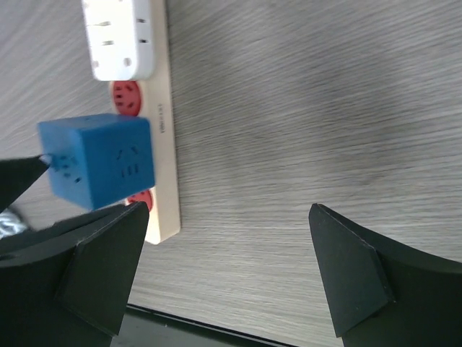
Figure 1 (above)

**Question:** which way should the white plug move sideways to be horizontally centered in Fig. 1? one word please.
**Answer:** Right.

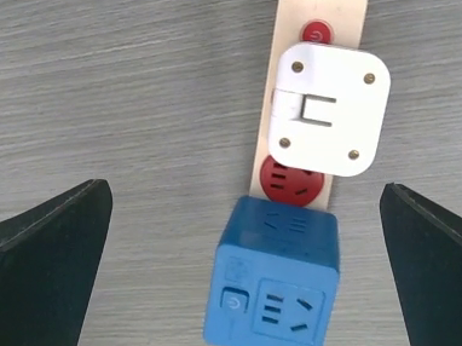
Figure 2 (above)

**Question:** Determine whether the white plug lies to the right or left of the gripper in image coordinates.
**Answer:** Right.

